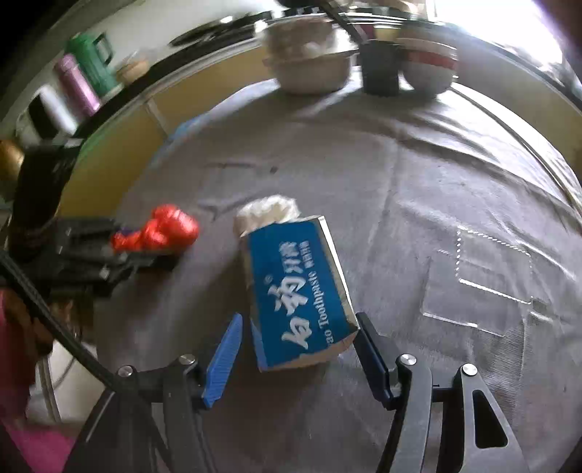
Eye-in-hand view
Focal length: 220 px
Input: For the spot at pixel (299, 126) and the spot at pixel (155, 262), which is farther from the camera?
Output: It's the spot at pixel (299, 126).
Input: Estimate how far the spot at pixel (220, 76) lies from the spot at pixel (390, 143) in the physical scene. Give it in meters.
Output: Around 0.508 m.
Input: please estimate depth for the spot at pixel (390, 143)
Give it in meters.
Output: 0.217 m or so.
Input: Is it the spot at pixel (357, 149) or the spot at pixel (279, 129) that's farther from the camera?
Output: The spot at pixel (279, 129).
